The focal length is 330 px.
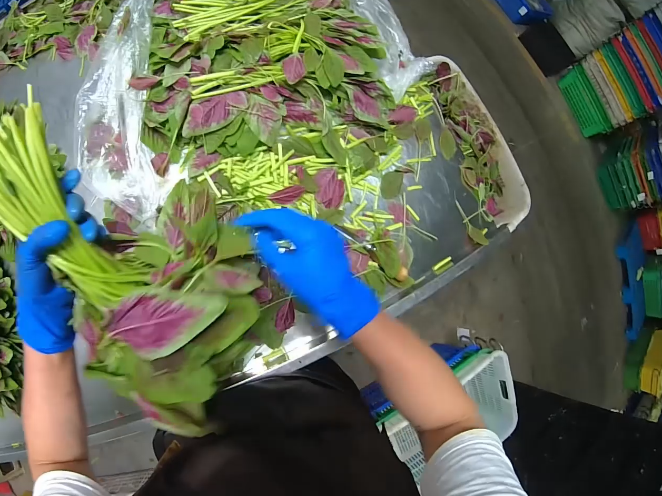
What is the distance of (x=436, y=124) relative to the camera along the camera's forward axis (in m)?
0.65

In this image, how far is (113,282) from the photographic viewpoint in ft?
0.83

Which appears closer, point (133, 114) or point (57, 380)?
point (57, 380)

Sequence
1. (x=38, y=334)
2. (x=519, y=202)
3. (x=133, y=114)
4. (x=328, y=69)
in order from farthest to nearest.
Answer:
(x=519, y=202), (x=328, y=69), (x=133, y=114), (x=38, y=334)

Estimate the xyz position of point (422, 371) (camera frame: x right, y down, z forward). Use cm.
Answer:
(10.5, 13.1, 32.7)

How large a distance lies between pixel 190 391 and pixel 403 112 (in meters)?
0.59

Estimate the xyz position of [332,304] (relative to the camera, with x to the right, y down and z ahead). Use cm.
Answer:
(0.2, 5.7, 32.4)

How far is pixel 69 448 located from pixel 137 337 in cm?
16.7

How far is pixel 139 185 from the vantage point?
455 millimetres

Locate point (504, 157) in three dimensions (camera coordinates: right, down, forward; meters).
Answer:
(0.612, -0.295, 0.975)

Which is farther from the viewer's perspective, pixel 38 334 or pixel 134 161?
pixel 134 161

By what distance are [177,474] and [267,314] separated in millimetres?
321

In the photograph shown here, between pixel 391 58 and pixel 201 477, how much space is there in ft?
2.53

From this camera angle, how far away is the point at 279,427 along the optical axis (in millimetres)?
319

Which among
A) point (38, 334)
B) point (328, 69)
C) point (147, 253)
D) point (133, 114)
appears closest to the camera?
point (38, 334)

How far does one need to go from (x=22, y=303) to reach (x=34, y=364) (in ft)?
0.22

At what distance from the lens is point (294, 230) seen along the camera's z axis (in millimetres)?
331

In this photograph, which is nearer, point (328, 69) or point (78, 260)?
point (78, 260)

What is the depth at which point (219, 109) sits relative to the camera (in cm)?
47.6

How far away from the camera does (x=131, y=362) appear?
0.846 feet

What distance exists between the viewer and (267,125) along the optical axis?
19.81 inches

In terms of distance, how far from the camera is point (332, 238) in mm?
332

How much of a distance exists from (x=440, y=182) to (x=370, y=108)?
20.4 cm
